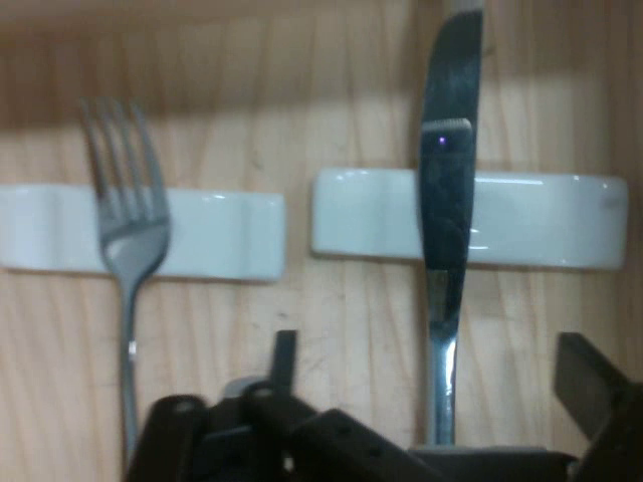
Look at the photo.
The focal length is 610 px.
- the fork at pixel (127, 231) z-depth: 25.2cm
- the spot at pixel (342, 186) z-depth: 24.5cm
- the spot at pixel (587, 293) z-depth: 24.3cm
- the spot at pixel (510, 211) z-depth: 24.1cm
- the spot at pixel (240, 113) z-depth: 24.8cm
